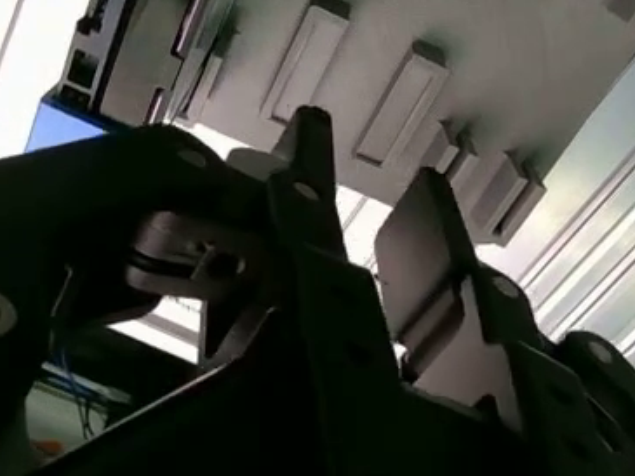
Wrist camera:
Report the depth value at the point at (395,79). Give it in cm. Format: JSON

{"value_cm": 29.9}

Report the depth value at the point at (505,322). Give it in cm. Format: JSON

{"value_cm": 11.2}

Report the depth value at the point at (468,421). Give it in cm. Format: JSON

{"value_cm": 8.9}

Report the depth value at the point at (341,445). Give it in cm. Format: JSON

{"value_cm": 7.0}

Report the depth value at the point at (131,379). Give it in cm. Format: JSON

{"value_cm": 129.7}

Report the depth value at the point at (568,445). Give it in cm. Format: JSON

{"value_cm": 8.4}

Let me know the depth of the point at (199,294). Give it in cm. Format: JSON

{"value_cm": 11.1}

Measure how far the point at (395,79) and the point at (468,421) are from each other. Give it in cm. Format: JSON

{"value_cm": 23.1}

